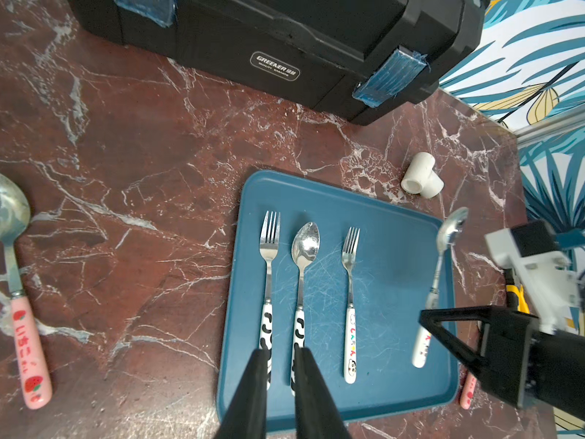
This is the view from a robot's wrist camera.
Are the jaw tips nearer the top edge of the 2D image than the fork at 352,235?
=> no
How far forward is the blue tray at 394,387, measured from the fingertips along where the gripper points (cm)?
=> 14.2 cm
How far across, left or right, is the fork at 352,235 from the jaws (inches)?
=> 3.9 in to the right
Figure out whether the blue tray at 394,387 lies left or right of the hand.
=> right
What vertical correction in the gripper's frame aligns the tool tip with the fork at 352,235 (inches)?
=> 3.3 in down
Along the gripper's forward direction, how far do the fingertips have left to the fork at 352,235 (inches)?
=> 9.1 in
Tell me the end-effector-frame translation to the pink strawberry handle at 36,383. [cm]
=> 18.9 cm to the left, 10.3 cm down, 5.3 cm forward
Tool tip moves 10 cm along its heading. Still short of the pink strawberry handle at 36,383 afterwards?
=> no
